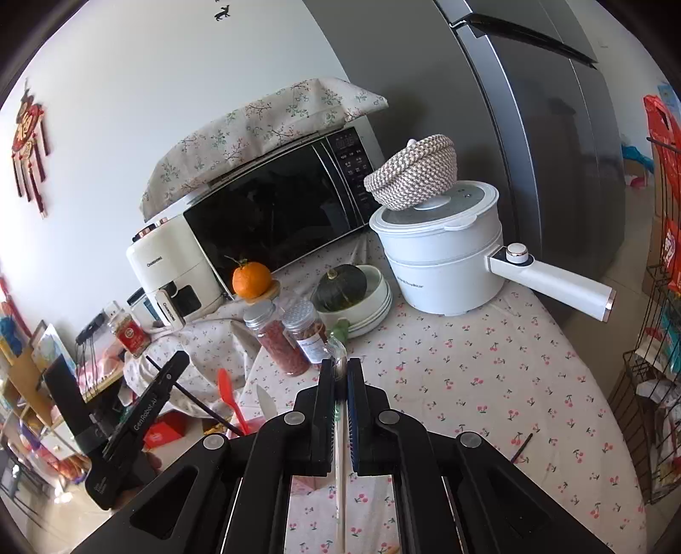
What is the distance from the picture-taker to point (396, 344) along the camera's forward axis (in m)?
0.44

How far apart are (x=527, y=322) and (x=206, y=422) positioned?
903mm

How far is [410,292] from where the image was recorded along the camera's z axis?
1.482 feet

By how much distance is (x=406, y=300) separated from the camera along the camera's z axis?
0.50 meters

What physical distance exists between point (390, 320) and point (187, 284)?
0.53 meters

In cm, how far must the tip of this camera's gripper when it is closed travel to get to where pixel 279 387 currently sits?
37.9

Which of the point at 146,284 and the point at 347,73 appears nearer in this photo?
the point at 146,284

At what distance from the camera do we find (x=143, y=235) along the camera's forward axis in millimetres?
581

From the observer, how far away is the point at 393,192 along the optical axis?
1.278ft

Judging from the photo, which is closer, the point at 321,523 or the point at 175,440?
the point at 321,523

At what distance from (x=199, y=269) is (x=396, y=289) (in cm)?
51.5

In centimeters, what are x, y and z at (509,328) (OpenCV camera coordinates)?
(26.6, 4.6, 35.6)

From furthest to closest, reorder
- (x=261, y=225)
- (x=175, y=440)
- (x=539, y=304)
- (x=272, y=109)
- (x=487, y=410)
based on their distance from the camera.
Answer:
(x=175, y=440) > (x=261, y=225) > (x=272, y=109) > (x=539, y=304) > (x=487, y=410)

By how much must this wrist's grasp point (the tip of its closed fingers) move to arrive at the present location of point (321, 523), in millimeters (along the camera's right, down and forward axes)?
(-27, 235, 102)

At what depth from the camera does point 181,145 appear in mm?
416

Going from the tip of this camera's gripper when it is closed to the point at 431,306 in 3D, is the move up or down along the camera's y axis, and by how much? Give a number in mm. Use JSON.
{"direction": "up", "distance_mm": 25}

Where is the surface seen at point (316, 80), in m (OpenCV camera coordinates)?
(-0.058, -0.489, 0.432)

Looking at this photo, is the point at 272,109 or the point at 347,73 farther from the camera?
the point at 347,73

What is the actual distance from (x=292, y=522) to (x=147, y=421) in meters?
0.23

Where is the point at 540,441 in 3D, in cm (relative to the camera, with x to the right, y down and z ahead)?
(22.7, 16.3, 20.3)

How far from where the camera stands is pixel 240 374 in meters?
0.70

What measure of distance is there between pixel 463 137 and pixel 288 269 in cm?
53.1

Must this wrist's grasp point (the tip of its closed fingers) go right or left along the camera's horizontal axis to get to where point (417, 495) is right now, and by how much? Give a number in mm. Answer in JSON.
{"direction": "right", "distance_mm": 16}

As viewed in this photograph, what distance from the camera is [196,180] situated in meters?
0.44

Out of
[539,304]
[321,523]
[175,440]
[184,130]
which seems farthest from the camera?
[175,440]

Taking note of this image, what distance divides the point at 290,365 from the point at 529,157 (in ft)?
1.91

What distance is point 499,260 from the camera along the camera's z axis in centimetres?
33.1
